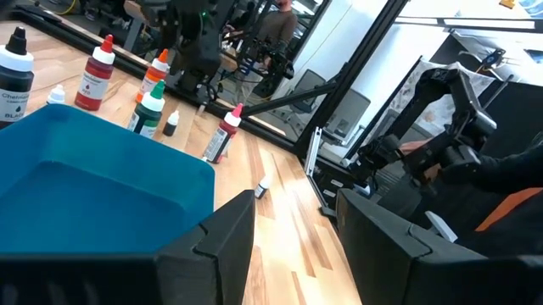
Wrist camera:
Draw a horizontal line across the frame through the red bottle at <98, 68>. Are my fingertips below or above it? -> Below.
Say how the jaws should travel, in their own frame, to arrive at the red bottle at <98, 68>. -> Left by 27.4 centimetres, then up by 3.9 centimetres, then forward by 33.2 centimetres.
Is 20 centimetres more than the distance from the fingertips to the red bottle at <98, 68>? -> No.
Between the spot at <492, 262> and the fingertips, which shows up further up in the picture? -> The fingertips.
